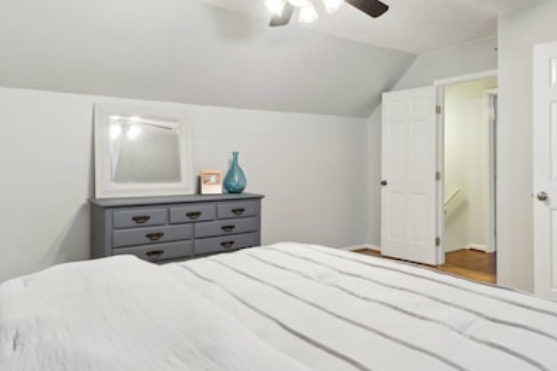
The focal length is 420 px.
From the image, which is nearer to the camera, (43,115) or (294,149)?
(43,115)

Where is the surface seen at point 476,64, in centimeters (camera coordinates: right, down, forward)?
(202, -123, 395)

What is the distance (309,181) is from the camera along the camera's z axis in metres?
4.93

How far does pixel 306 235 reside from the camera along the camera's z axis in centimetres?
496

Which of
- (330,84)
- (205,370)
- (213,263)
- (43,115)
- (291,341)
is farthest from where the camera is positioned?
(330,84)

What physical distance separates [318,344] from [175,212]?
2571mm

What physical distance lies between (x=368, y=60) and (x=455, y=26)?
3.37ft

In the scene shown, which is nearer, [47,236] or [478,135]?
[47,236]

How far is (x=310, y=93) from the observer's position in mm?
4547

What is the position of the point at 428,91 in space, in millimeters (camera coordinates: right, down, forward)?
(1660, -1034, 4373)

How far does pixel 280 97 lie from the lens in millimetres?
4463

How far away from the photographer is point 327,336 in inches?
43.9

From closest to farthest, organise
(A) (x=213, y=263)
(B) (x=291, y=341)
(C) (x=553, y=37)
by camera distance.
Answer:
(B) (x=291, y=341), (A) (x=213, y=263), (C) (x=553, y=37)

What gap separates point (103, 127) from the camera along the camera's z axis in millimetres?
3744

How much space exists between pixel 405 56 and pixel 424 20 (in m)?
1.07

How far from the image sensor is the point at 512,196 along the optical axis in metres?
3.25

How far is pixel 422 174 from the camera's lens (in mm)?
4472

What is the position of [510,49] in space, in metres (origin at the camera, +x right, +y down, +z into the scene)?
(1.91, -1.12, 3.15)

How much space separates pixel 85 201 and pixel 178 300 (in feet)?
8.92

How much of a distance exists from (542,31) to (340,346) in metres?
3.10

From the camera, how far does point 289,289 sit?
1542mm

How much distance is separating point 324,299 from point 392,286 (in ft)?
0.94

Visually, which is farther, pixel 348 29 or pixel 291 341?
pixel 348 29
